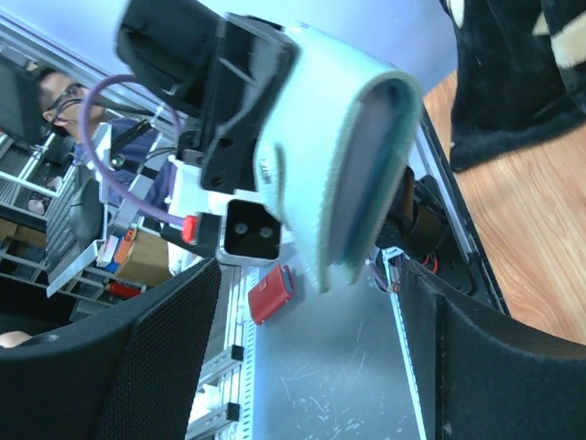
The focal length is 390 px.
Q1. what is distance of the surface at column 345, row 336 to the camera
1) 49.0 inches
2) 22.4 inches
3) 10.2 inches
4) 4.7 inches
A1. 2)

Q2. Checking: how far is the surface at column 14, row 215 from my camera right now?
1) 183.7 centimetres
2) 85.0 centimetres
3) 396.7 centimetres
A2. 3)

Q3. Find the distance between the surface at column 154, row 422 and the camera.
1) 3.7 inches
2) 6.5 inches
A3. 1)

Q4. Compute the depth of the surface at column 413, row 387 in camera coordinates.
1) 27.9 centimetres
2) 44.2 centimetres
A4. 2)

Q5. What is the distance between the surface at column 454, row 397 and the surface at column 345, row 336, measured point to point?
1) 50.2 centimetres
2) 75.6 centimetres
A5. 1)

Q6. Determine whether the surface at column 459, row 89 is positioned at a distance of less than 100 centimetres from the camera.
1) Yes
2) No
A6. 1)

